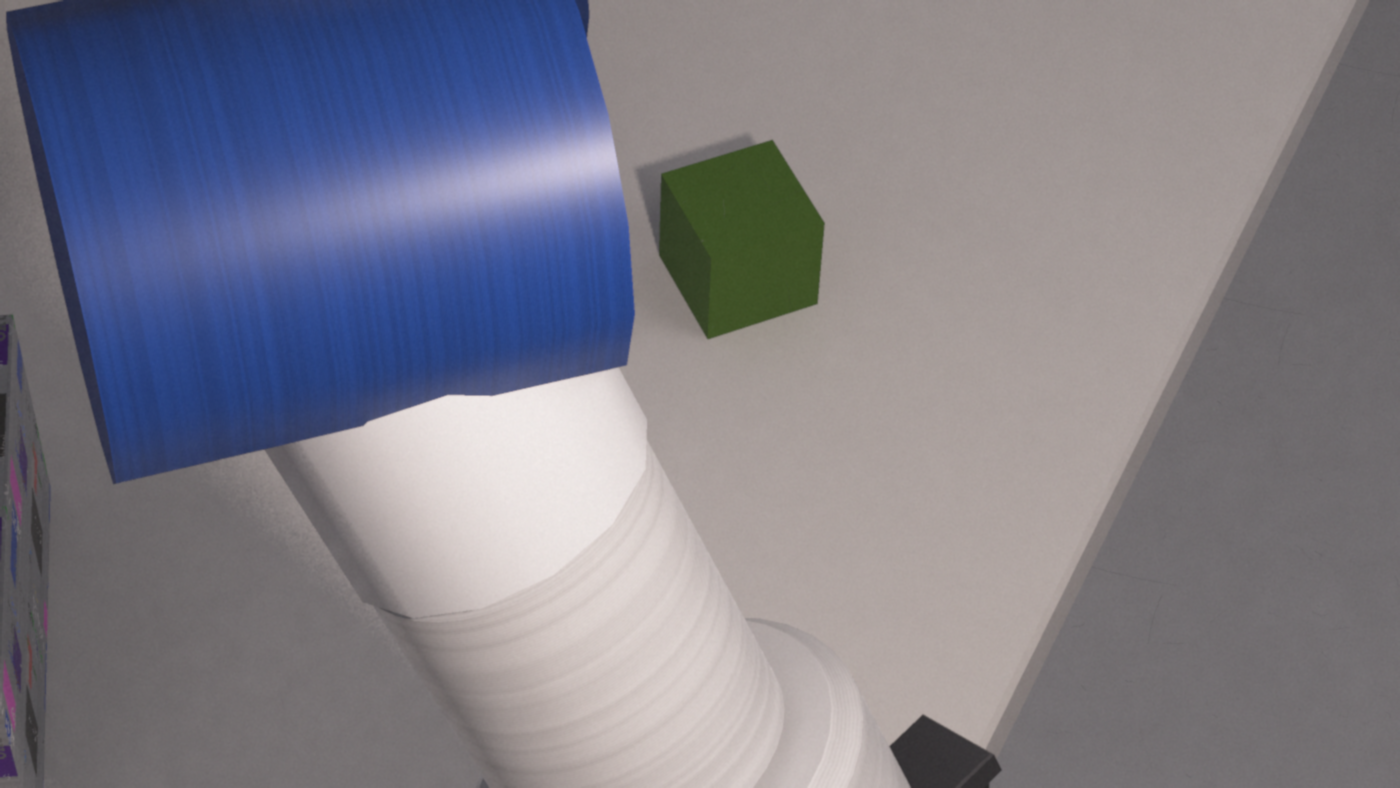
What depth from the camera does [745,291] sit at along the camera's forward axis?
2.997ft

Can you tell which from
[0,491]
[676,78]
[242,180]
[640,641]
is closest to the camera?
[242,180]

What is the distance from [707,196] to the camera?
2.987 ft

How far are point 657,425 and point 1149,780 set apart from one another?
0.859 m

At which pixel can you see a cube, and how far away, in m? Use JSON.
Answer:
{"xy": [740, 238], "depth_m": 0.900}

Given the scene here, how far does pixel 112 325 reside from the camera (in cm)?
48.2

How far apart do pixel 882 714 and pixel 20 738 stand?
226 mm

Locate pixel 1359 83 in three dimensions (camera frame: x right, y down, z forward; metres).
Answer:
(0.429, -0.202, 2.038)

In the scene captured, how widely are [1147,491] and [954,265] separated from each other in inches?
35.51

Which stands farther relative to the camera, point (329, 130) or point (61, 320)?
point (61, 320)

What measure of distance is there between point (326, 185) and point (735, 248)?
41.7 cm

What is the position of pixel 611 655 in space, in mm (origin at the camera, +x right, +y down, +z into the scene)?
(-16, 46, 556)

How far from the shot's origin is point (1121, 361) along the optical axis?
36.31 inches

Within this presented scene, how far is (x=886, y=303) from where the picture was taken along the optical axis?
93.4 cm

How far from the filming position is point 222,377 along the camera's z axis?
493 millimetres

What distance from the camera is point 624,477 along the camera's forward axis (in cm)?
54.8

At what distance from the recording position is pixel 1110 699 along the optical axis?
173.0cm

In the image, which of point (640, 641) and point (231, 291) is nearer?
point (231, 291)
